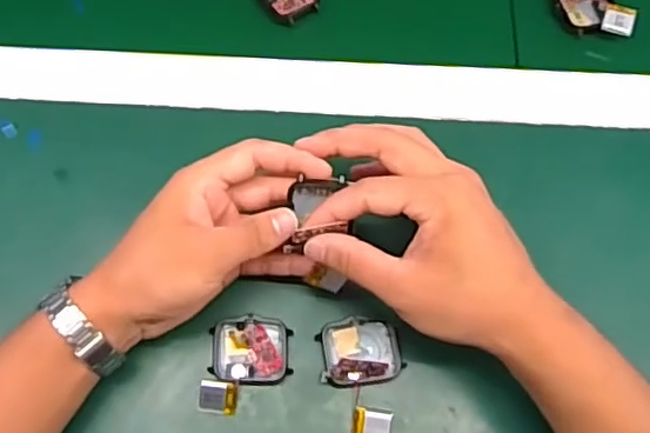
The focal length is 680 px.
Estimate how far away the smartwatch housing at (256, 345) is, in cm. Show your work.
Endpoints: (212, 349), (288, 349)
True span: about 4.5 cm
Apparent span = 288 - 212 = 76 px
Depth = focal length * true span / apparent span = 680 * 4.5 / 76 = 40.3 cm
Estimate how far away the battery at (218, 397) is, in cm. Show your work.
Endpoints: (198, 397), (238, 397)
True span: about 2.3 cm
Apparent span = 238 - 198 = 40 px
Depth = focal length * true span / apparent span = 680 * 2.3 / 40 = 39.1 cm
